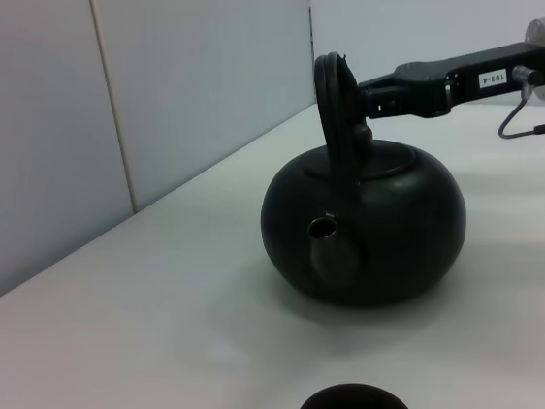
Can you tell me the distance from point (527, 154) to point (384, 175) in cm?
30.9

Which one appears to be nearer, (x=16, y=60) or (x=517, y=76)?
(x=517, y=76)

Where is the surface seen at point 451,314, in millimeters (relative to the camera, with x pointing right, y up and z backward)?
(109, -67, -366)

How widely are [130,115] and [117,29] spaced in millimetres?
77

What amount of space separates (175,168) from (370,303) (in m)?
0.309

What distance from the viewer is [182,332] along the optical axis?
1.237ft

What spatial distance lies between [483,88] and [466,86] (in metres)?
0.010

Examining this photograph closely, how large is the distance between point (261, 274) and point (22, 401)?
0.176 meters

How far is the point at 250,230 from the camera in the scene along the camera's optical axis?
19.83 inches

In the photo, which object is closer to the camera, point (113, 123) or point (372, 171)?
point (372, 171)

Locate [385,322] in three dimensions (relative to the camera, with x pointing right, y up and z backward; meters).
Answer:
(0.069, -0.072, -0.366)

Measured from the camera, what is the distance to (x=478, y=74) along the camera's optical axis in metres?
0.363

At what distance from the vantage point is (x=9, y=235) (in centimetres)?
45.2

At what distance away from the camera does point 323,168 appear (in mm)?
366

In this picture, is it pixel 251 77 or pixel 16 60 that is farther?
pixel 251 77

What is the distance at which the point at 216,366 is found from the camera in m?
0.343

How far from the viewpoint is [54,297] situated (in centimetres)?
43.6

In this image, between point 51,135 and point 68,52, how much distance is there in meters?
0.068

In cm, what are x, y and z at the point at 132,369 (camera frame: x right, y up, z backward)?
(-8.3, -9.8, -34.9)

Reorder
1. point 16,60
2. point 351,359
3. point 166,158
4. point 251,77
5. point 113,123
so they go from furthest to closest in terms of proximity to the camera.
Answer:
point 251,77
point 166,158
point 113,123
point 16,60
point 351,359

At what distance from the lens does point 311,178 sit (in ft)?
1.191

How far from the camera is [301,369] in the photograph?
333 mm

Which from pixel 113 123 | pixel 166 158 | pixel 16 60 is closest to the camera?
pixel 16 60
